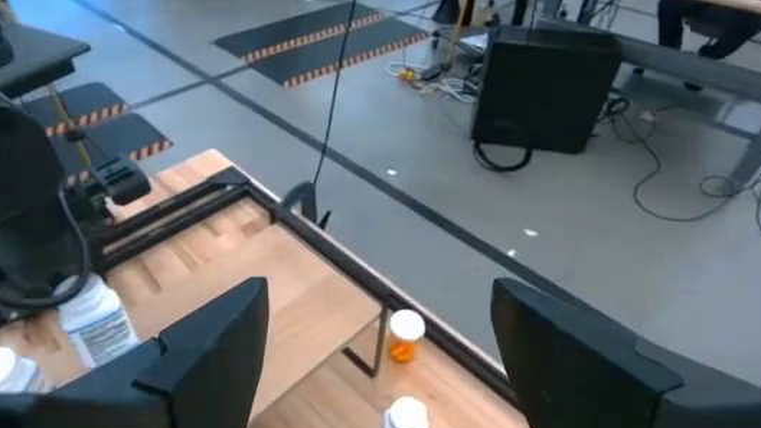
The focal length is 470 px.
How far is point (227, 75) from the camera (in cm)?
322.9
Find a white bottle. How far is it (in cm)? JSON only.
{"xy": [95, 326], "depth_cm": 41.1}
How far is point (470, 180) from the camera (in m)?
2.365
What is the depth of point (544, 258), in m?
1.976
